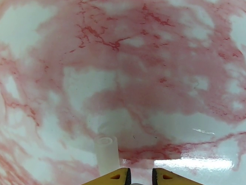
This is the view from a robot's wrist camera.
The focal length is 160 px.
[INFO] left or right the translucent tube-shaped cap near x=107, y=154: Left
